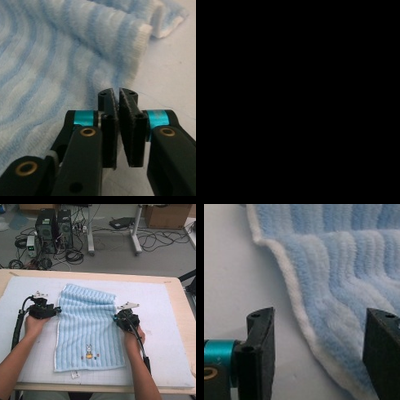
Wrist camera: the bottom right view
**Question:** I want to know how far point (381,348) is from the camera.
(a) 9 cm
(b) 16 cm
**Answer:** a

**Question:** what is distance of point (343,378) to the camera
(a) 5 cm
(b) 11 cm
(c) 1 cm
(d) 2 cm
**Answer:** b

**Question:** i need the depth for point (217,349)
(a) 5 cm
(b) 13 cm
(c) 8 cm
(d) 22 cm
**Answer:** c

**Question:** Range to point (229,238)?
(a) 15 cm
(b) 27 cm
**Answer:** a

